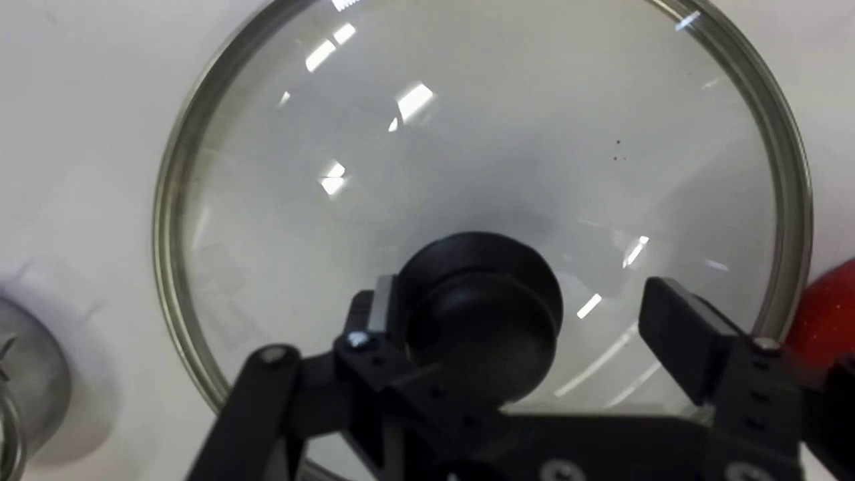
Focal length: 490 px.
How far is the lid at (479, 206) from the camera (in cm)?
19.5
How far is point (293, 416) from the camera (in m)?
0.100
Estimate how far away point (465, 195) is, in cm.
20.2
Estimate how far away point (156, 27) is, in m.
0.181
